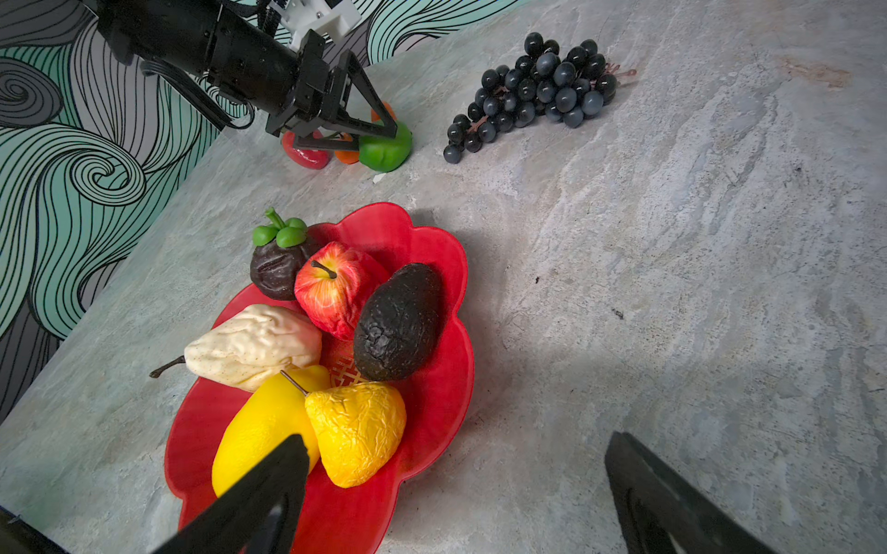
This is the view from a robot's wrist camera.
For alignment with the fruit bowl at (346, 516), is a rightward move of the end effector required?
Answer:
No
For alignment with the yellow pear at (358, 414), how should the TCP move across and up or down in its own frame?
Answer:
Left: 5.5 centimeters; down: 6.4 centimeters
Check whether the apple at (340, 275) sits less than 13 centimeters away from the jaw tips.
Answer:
No
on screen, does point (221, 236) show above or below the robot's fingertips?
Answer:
Above
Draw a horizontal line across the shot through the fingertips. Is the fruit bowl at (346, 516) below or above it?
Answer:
Below
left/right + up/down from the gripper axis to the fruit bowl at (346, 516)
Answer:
Left: 6.1 centimeters; down: 10.7 centimeters
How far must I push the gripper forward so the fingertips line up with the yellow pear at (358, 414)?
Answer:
6.7 centimeters
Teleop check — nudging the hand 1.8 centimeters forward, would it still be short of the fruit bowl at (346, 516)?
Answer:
Yes
